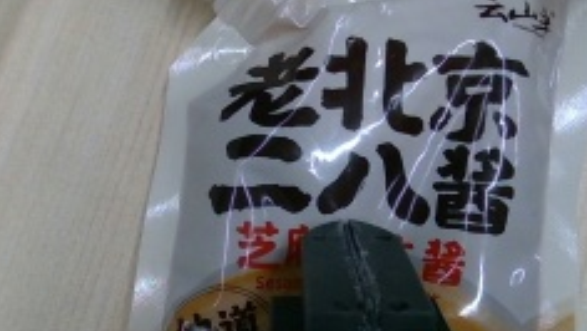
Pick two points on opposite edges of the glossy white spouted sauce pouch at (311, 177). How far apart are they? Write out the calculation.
Physical span ≈ 9.4 cm
Edge pixels: (157, 162), (575, 204)
Span in the image = √((575 - 157)² + (204 - 162)²) = 420 px
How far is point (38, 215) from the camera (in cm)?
11.6
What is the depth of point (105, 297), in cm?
11.2
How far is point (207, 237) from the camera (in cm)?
10.3
